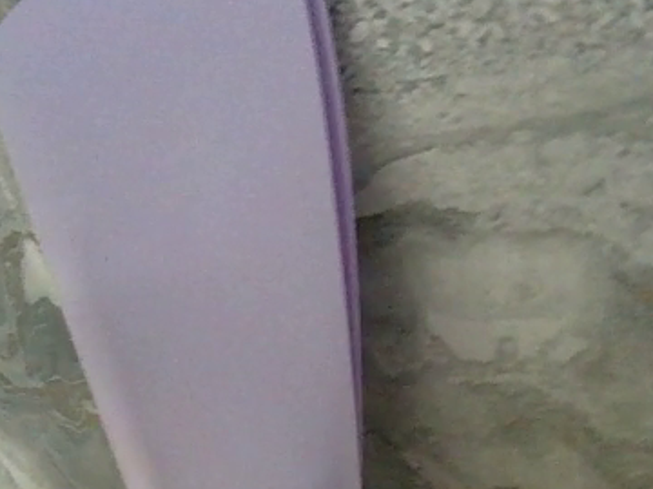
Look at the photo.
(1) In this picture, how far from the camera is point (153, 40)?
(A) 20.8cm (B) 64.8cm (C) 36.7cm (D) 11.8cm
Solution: D
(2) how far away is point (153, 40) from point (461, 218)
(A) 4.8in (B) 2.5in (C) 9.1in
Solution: B
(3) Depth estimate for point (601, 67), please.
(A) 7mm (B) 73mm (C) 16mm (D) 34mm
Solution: B
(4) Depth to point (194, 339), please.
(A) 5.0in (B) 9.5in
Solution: A
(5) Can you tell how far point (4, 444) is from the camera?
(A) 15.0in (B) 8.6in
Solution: B
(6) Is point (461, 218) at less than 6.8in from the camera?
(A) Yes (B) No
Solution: A
